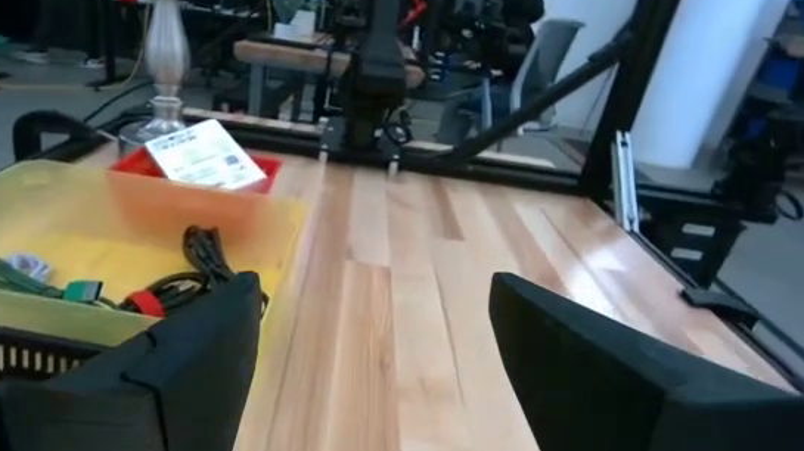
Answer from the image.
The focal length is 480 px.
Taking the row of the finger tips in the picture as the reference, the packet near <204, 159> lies above it.
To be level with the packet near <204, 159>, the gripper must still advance 15 in.
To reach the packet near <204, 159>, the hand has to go left.
